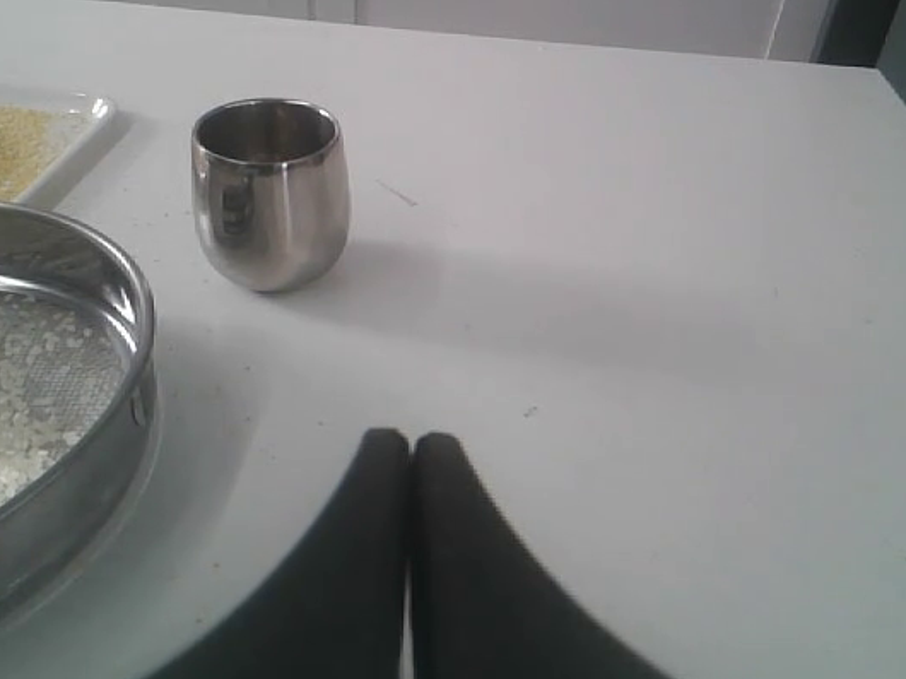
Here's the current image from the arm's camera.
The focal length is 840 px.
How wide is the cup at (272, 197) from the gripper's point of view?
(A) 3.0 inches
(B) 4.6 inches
A
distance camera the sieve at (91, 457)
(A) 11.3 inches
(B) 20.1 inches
A
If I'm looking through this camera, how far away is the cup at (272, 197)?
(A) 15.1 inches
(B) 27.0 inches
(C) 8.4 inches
A
